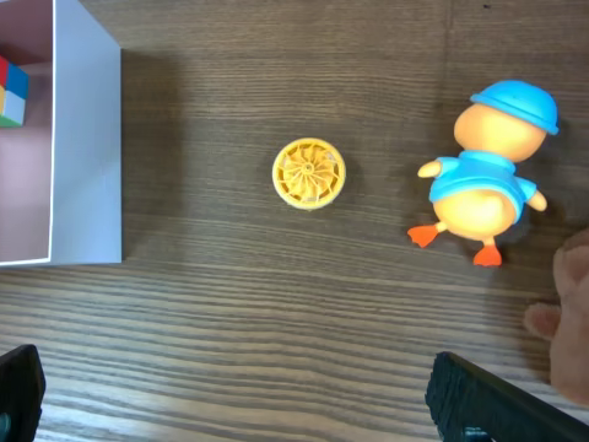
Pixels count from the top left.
Question: Going left to right through the image, is the duck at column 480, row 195 the first of the brown plush and the duck you would count?
Answer: yes

Question: If the arm was aimed at the yellow disc but stopped at the duck, on which side of its target did it miss, right or left?
Answer: right

Question: Asked which side of the blue hat the yellow disc is on, which answer would be a lie, left or right?
Answer: right

